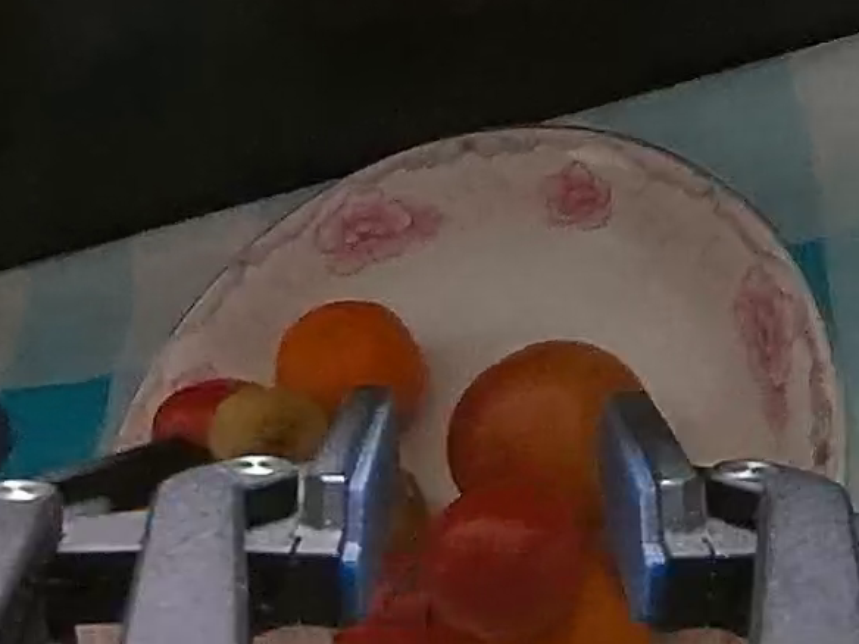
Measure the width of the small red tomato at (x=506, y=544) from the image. Something like 3.0 centimetres.
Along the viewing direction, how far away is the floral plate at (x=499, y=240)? The camera is 27.6 centimetres from the floral plate at (x=499, y=240).
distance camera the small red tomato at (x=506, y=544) The depth is 19.0 centimetres.
